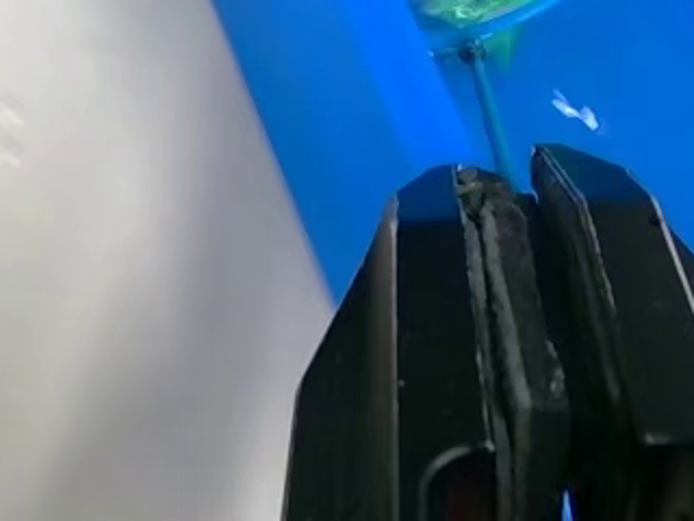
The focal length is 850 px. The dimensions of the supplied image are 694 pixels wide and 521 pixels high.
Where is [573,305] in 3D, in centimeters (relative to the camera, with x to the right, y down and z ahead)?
(1.8, 0.4, 6.7)

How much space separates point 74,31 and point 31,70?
1.4cm

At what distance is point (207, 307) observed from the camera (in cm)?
18.7

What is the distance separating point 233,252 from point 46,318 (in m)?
0.040

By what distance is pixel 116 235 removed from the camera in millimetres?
188

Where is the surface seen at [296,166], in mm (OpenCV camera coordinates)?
(-11, -20, 181)

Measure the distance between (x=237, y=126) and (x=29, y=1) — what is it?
57mm

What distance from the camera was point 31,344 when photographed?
0.579ft

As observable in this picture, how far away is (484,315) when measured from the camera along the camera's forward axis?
0.067 metres

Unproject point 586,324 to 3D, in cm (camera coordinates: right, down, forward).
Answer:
(1.8, 0.5, 6.5)

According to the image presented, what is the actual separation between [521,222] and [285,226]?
121 millimetres

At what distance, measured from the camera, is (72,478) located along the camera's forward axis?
170 mm

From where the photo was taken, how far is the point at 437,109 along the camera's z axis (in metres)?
0.111

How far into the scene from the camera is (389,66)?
114 mm

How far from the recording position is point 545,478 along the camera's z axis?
6.4 centimetres

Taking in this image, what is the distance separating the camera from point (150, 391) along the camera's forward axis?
0.179m
